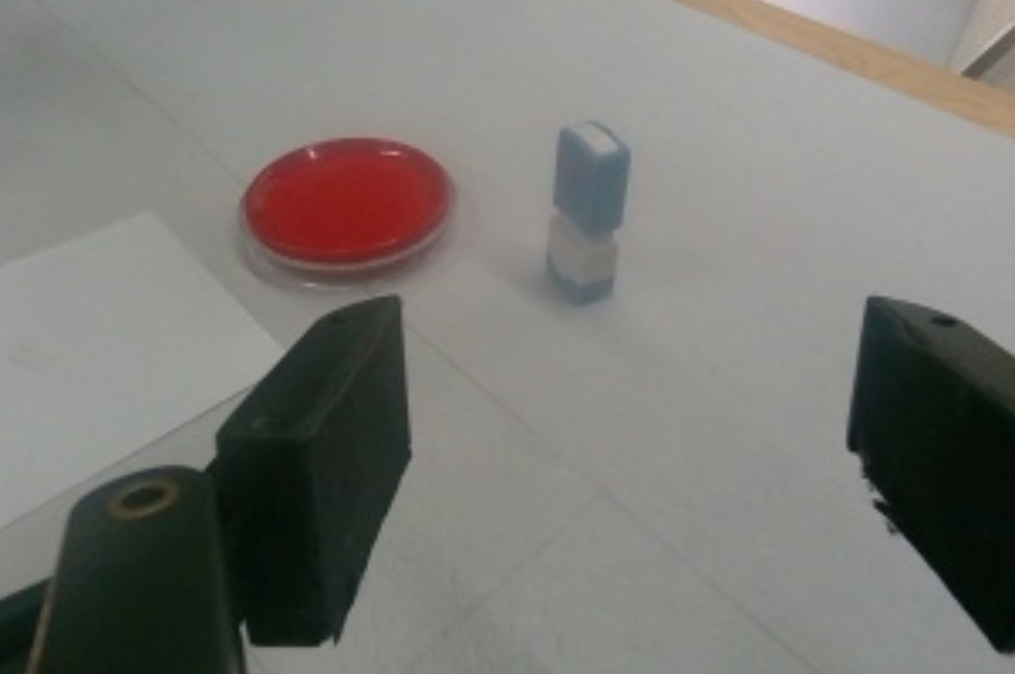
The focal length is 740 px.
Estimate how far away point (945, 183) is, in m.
0.330
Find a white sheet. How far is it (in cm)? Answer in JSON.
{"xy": [1, 375], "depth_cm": 22.4}
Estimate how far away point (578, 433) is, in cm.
22.1
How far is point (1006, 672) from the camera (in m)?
0.177
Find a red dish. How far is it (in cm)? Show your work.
Pixel: (349, 203)
Edges: (241, 207), (450, 207)
Size in the image = 450 - 241 = 209 px
Actual size ≈ 7.6 cm
Depth = focal length × actual size / size in the image = 740 × 7.6 / 209 = 26.9 cm
